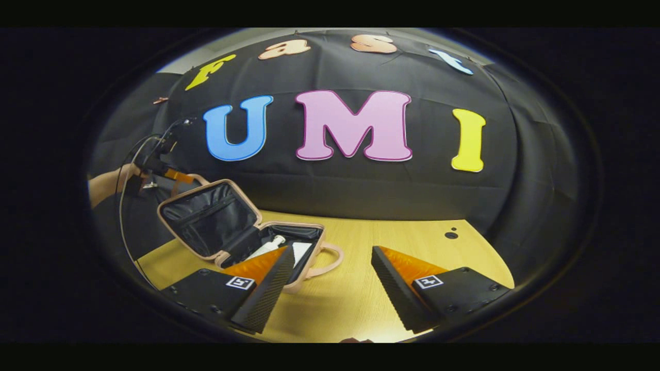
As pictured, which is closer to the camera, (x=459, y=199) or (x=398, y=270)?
(x=398, y=270)

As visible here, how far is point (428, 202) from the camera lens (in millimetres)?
544

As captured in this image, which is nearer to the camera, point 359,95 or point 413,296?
point 413,296

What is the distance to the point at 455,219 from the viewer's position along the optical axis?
569mm

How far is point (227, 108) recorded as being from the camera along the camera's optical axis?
0.411m

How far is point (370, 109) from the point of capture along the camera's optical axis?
0.397 metres

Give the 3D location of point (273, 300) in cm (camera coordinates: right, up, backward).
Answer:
(-3.9, -8.0, -7.7)

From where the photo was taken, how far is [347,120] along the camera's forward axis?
1.408 ft

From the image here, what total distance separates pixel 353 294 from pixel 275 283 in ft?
0.977

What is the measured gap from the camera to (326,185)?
0.568 metres

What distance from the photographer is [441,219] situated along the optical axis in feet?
1.907

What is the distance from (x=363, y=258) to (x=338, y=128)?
0.462 meters

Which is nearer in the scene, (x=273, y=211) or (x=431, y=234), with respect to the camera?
(x=431, y=234)

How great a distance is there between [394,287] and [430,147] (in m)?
0.534

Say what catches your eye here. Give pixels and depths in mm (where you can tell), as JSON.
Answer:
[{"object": "suitcase", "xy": [242, 232]}, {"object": "bench", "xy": [356, 288], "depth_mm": 314}]

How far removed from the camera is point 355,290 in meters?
0.309

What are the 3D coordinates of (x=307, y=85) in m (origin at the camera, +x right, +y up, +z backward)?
(-0.077, 0.423, -0.373)

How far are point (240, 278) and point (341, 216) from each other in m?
0.583
